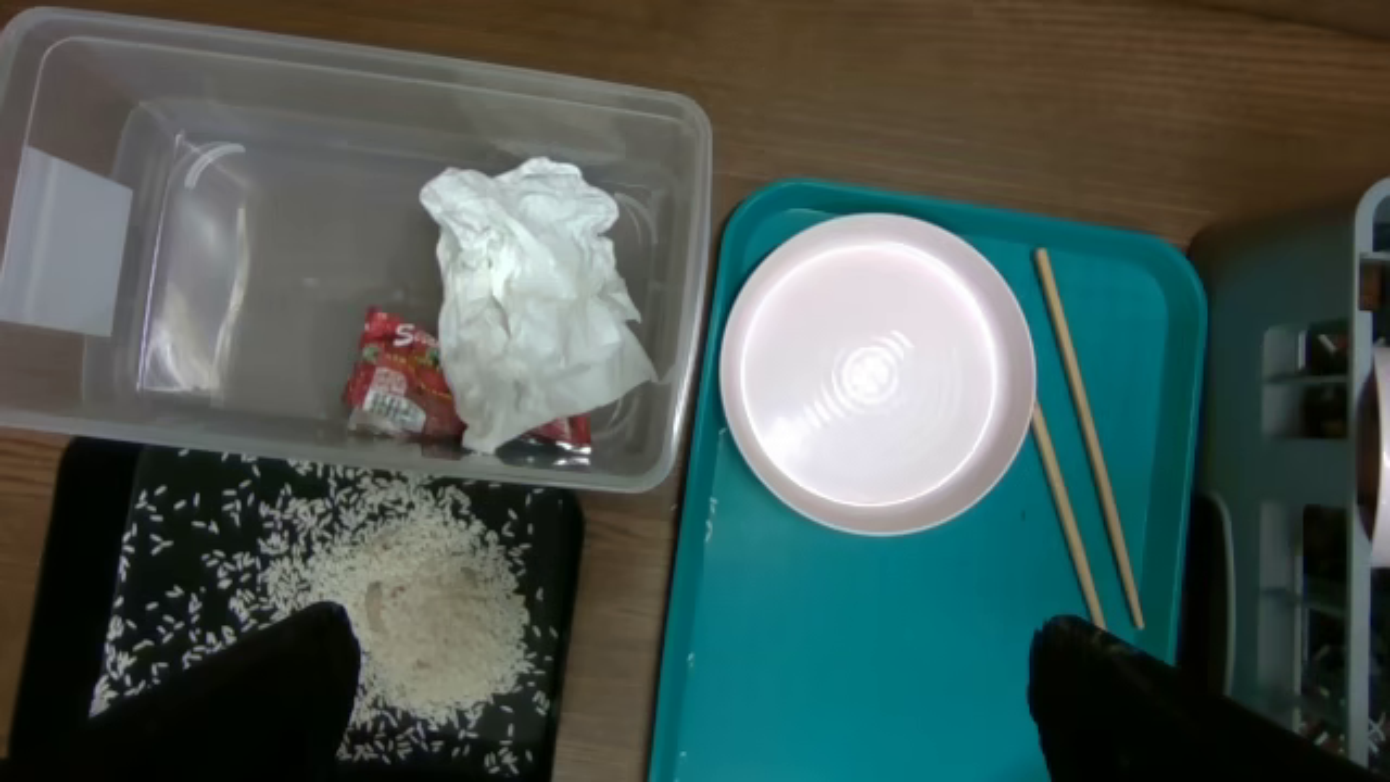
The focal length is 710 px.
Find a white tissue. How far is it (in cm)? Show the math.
Position in the image: (544, 357)
Endpoints: (504, 175), (558, 416)
Apparent size = sqrt((558 - 504)^2 + (416 - 175)^2) = 247 px
Physical size ≈ 13.6 cm
Distance = focal length * physical size / apparent size = 710 * 13.6 / 247 = 39.1 cm
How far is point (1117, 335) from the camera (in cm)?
43.9
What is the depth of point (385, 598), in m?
0.399
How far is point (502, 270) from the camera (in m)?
0.369
